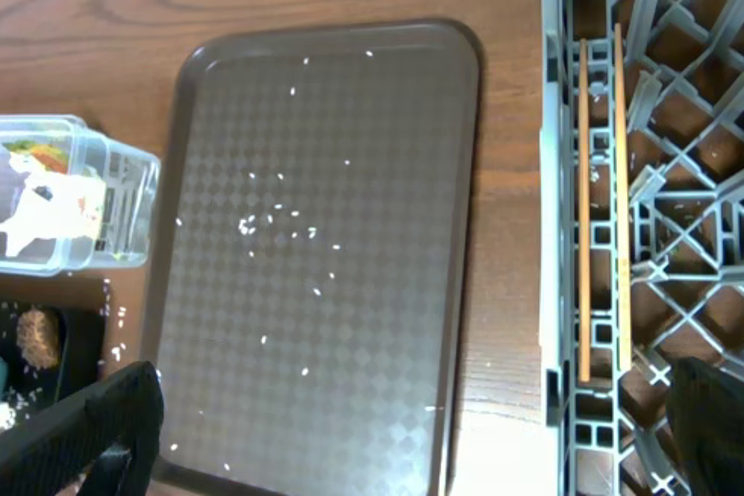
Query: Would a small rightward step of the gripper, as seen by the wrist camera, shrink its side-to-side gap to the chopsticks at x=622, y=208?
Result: yes
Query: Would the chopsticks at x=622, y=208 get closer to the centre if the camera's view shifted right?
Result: yes
